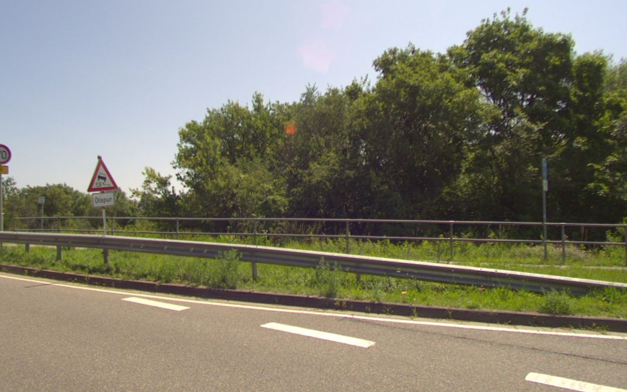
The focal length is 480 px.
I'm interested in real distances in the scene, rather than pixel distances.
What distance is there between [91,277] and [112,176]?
242cm

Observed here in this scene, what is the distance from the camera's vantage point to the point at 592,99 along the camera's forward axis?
2605cm

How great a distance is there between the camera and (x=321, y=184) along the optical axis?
2201 cm

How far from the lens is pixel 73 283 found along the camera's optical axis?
956 centimetres

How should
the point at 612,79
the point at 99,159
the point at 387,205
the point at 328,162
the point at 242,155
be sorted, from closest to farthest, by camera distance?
the point at 99,159 → the point at 387,205 → the point at 328,162 → the point at 612,79 → the point at 242,155

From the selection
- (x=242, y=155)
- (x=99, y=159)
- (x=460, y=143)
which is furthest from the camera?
(x=242, y=155)

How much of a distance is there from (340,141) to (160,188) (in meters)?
12.4

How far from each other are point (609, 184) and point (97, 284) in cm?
2280

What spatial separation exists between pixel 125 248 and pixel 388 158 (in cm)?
1552

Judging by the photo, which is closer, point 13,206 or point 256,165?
point 256,165

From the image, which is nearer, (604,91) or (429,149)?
(429,149)

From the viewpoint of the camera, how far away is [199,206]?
24970mm

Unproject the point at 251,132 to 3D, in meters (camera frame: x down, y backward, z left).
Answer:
(-4.56, -35.20, 4.63)

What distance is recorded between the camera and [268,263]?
863 cm

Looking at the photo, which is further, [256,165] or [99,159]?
[256,165]

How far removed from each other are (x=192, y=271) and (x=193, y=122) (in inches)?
1009

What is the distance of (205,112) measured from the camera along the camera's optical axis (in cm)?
3592

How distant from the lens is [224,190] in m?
23.9

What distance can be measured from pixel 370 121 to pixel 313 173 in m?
4.55

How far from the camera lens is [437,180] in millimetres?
24272

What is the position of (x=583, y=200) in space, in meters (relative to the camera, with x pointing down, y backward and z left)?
(0.21, -24.94, -13.01)

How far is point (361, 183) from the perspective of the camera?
77.6 ft

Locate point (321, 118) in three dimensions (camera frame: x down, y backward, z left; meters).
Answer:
(-4.22, -27.14, -0.37)
